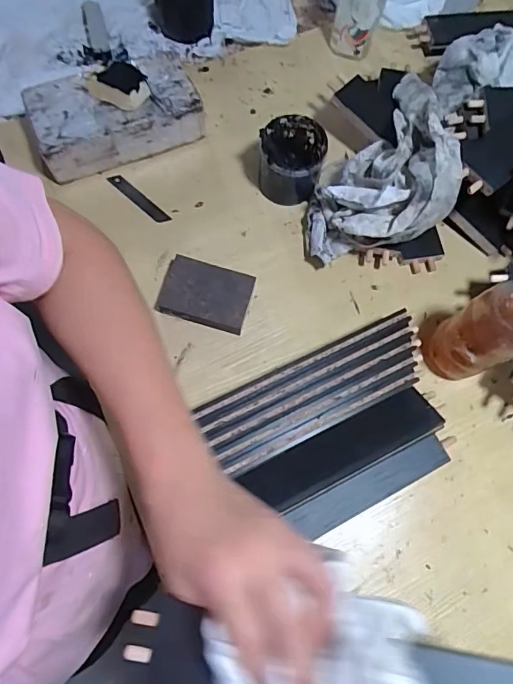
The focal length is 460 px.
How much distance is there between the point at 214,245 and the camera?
56.5cm

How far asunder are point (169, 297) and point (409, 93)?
40.1 centimetres

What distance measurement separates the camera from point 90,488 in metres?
0.40

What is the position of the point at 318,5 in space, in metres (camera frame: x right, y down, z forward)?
(0.092, -0.501, 0.689)

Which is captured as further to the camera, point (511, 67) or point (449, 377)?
point (511, 67)

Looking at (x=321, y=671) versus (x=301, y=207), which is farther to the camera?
(x=301, y=207)

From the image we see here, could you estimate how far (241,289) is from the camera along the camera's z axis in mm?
533

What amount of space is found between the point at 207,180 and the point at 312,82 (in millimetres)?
205

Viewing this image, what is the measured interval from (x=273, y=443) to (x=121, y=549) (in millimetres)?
176

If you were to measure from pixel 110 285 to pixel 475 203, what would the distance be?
460mm

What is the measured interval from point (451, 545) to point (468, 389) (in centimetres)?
17.3

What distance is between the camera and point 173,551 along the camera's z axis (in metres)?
0.28

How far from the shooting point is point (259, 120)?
24.35 inches

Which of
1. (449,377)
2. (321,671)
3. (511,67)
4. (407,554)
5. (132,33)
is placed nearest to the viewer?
(321,671)

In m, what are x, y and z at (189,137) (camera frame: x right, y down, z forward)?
(-0.085, -0.261, 0.592)

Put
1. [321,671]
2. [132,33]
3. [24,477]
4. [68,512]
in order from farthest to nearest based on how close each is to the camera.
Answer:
[132,33], [68,512], [24,477], [321,671]

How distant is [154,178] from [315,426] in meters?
0.37

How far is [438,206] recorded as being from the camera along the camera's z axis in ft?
1.64

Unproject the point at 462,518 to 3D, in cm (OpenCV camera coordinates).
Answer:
(22.1, 19.0, 49.9)

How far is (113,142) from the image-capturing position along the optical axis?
21.54 inches

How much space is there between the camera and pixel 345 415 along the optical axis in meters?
0.48

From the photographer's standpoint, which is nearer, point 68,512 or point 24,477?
point 24,477

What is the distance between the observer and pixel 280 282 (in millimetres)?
567
